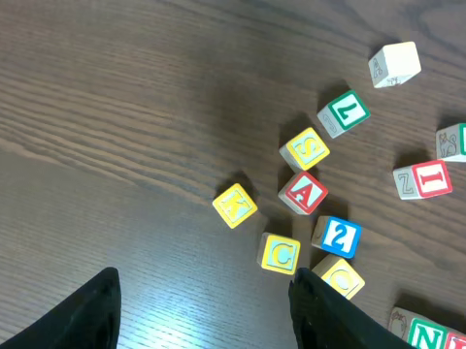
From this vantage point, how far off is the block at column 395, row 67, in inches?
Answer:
11.4
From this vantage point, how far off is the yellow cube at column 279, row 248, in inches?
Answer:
10.8
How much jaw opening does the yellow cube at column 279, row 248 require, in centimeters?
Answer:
3.3
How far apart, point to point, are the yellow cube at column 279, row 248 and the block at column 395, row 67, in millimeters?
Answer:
200
